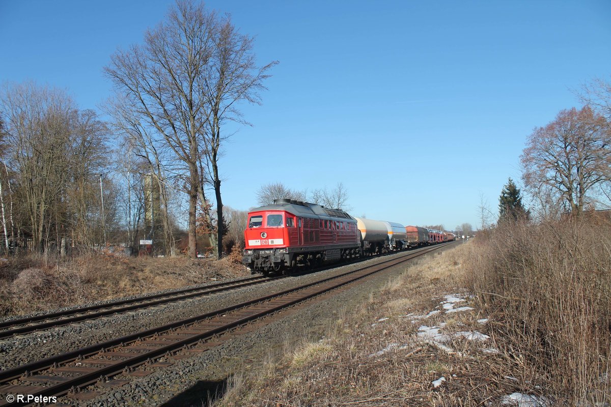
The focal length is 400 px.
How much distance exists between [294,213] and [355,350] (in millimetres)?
13762

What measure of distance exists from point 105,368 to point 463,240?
6294 centimetres

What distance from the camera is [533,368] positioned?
412 cm

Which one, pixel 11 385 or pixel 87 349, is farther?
pixel 87 349

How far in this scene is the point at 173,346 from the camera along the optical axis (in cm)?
725

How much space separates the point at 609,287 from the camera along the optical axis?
4.77m

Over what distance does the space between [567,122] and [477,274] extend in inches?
810

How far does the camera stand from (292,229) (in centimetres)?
1920

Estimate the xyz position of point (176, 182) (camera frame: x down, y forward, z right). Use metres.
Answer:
(-1.33, 25.39, -8.10)

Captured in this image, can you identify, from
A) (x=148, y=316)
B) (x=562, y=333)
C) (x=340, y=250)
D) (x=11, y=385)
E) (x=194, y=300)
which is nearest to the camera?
(x=562, y=333)

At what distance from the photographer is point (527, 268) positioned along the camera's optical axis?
622 cm

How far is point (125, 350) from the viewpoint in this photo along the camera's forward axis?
23.4 feet

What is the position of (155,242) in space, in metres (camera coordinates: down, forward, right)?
(4.21, 43.59, -16.28)

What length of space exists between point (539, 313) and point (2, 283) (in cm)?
1481

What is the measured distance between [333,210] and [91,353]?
20972mm

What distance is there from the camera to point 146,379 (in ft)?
19.0

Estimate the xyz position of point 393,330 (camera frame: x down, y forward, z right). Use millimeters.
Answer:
(2201, 6953, 1524)

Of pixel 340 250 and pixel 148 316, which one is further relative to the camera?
pixel 340 250

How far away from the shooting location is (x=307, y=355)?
249 inches

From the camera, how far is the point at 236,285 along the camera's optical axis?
16.6 metres

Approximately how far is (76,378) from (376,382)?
400cm

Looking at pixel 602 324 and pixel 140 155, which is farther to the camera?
pixel 140 155

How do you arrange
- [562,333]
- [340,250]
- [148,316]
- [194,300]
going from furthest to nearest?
[340,250] → [194,300] → [148,316] → [562,333]
